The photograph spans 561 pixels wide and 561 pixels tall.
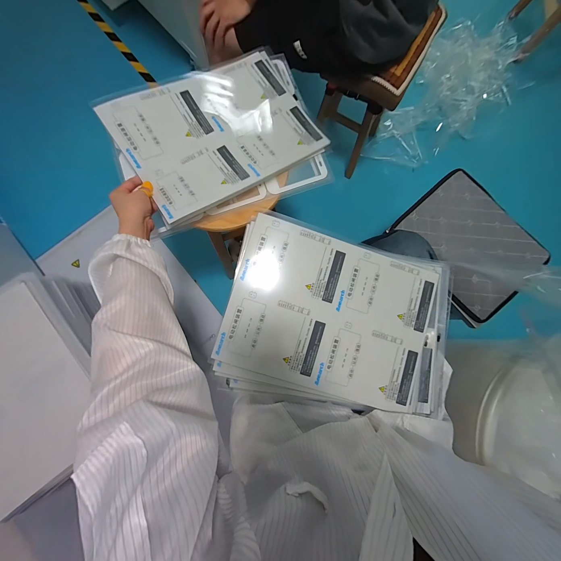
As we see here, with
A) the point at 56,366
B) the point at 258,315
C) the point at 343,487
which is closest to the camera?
the point at 343,487

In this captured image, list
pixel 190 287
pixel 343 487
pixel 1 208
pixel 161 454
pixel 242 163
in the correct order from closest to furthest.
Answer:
pixel 161 454 → pixel 343 487 → pixel 242 163 → pixel 190 287 → pixel 1 208

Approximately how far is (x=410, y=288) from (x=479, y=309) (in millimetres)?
300

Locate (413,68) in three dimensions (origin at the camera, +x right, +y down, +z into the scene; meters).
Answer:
(0.383, -0.612, 0.704)

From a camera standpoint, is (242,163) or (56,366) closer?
(242,163)

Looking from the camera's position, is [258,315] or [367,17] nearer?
[258,315]

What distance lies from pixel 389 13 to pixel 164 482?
2.817 feet

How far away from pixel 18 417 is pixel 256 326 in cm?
66.0

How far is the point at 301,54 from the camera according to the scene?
2.108 feet

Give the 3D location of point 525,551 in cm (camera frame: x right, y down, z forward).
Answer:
(20.8, 23.0, 20.8)

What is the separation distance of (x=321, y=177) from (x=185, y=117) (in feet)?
1.001

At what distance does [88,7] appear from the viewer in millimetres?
1351

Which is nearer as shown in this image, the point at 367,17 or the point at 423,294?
the point at 423,294

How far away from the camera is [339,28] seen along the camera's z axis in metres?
0.585

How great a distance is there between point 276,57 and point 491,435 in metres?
0.923

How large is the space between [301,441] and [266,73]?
70.9cm

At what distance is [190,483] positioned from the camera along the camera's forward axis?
212 millimetres

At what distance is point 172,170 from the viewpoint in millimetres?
487

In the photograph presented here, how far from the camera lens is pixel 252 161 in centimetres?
49.7

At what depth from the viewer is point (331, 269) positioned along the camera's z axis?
0.457 m

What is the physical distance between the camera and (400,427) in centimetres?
39.9

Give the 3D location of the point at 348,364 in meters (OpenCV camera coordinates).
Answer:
(0.124, 0.152, 0.444)

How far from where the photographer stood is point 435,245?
25.21 inches
